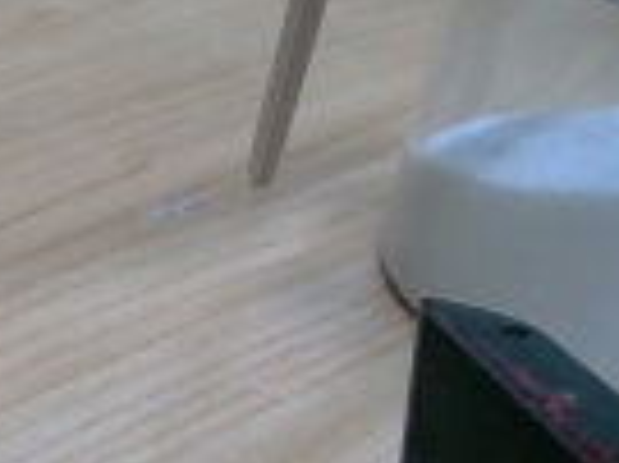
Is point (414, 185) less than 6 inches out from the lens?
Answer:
no
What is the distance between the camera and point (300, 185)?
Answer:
approx. 10.1 inches
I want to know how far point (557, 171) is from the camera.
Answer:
approx. 7.3 inches
